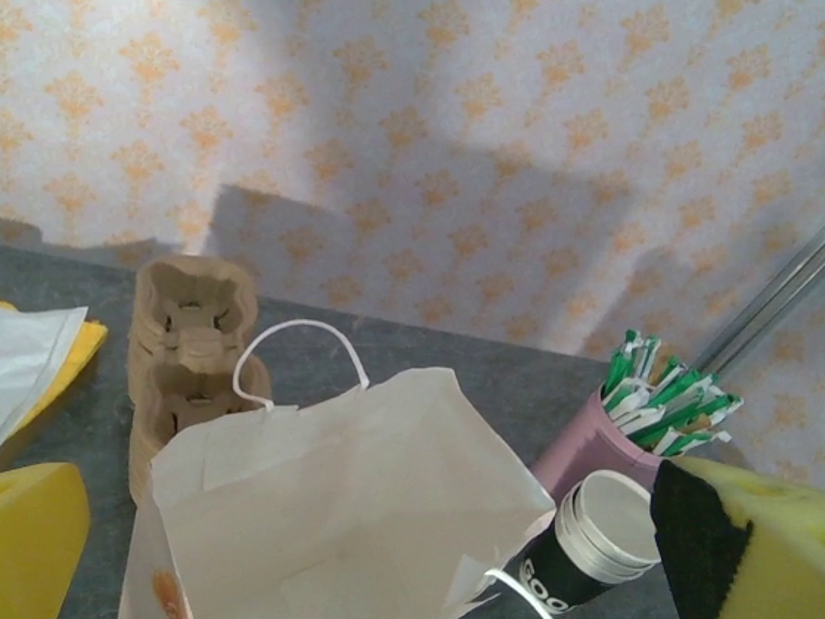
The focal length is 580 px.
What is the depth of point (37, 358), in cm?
54.5
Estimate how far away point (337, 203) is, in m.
0.730
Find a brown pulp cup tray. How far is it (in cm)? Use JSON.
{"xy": [180, 399], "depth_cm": 50.1}
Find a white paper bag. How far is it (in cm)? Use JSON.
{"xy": [363, 507], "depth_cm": 45.7}
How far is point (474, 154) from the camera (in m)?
0.703
